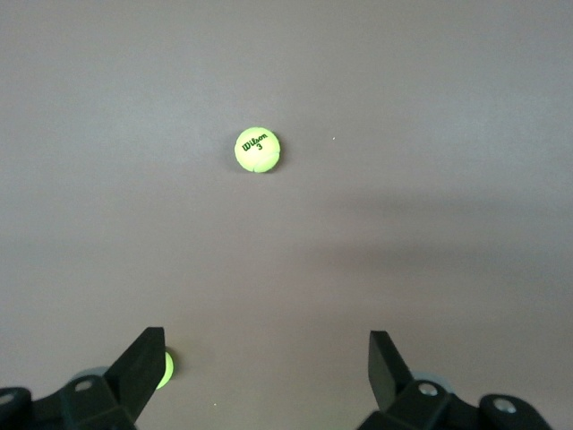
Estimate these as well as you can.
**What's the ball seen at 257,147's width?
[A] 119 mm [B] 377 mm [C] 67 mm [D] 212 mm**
C

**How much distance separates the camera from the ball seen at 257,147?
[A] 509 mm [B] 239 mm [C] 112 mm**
A

